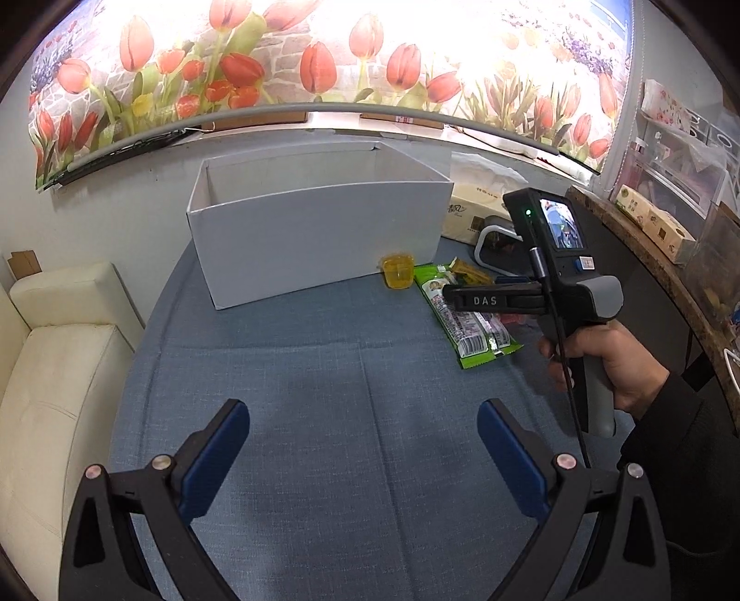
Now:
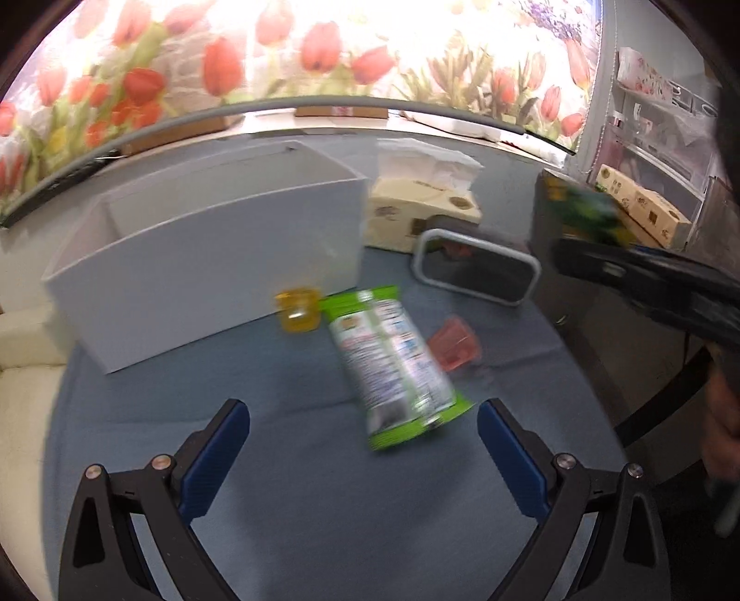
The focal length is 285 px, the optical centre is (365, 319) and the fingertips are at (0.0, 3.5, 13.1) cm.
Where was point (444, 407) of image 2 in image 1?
[503, 346]
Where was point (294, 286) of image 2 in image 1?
[393, 255]
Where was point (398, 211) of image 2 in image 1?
[464, 210]
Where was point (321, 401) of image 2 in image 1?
[421, 335]
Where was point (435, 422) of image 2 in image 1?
[499, 354]
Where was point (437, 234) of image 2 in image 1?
[495, 230]
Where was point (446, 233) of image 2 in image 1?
[502, 230]
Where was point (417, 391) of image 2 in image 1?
[488, 332]
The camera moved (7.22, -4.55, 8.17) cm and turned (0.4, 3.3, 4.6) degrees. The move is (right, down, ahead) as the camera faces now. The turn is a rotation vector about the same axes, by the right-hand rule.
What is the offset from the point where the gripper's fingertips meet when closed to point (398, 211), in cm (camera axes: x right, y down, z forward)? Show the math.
In image 1: (464, 210)
Lens distortion: too large to triangulate
Depth ≈ 30.7 cm
Right of the camera ≈ 3.8 cm
Down from the camera ≈ -12.3 cm
Offset = (right, down, depth) - fingertips = (3.8, -12.3, 30.7) - (0.0, 3.5, 13.1) = (3.8, -15.8, 17.6) cm
Between the fingers? no
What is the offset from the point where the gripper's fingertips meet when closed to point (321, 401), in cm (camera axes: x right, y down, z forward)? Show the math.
In image 1: (421, 335)
Lens distortion: small
With the camera's turn undone = (421, 335) rotated by (-0.4, -3.3, -4.6) degrees = (405, 333)
Parallax in x = 405 - 321 = 84 px
Pixels from centre = 405 - 365 = 40 px
Depth = (focal length · move right - pixels from centre · move ahead) / parallax = (285 · 7.22 - 40 · 8.17) / 84 = (2057.7 - 326.8) / 84 = 1730.9 / 84 = 20.6 cm
Right of the camera ≈ -3.4 cm
Down from the camera ≈ 6.2 cm
Offset = (right, down, depth) - fingertips = (-3.4, 6.2, 20.6) - (0.0, 3.5, 13.1) = (-3.4, 2.7, 7.5) cm
Between the fingers? no
